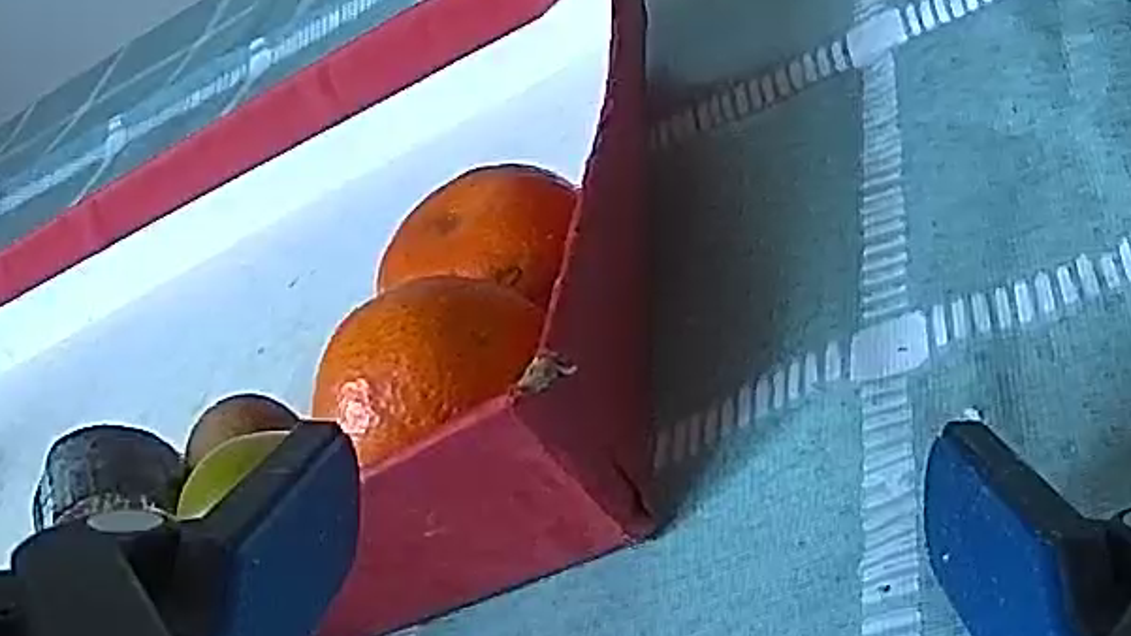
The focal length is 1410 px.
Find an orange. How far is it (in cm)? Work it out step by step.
Location: (424, 350)
Edge pixels: (314, 413), (526, 298)
Size in the image = √((526 - 314)² + (413 - 298)²) = 241 px
Real size ≈ 3.9 cm
Distance from the camera = focal length × real size / size in the image = 1410 × 3.9 / 241 = 22.8 cm
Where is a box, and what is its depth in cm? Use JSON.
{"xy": [204, 273], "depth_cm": 38.9}
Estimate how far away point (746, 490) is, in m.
0.207
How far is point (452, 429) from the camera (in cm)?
19.8
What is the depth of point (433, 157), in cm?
37.1
